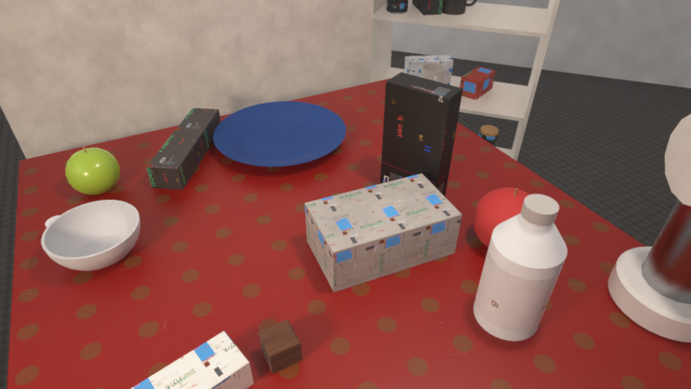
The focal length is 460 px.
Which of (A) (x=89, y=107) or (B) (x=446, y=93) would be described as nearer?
(B) (x=446, y=93)

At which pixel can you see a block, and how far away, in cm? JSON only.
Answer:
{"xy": [280, 346], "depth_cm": 43.9}

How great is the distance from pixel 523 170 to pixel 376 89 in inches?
14.59

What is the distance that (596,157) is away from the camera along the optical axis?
1.99 meters

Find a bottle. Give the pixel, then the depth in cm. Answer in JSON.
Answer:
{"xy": [520, 271], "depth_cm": 42.4}

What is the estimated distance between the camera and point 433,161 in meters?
0.61

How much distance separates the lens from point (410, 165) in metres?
0.64

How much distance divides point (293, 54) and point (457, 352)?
73.7 centimetres

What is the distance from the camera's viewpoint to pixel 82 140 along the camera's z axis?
2.907 ft

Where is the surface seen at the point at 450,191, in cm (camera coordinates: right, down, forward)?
(15.7, -0.5, 69.0)

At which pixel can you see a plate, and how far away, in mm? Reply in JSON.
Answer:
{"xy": [279, 133], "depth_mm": 817}

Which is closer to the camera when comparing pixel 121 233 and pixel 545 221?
pixel 545 221

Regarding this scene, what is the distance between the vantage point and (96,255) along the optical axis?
1.702 feet

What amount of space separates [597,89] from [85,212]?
2.67 m

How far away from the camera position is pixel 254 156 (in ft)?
2.48

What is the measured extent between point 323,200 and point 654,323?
37.9 cm

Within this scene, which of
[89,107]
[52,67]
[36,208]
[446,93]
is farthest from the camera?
[89,107]

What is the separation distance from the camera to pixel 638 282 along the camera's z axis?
49.9 centimetres

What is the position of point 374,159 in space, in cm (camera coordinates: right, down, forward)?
(4.7, -5.8, 75.9)

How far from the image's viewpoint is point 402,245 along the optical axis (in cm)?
53.4

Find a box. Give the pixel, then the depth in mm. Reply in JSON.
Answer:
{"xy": [380, 230], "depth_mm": 522}
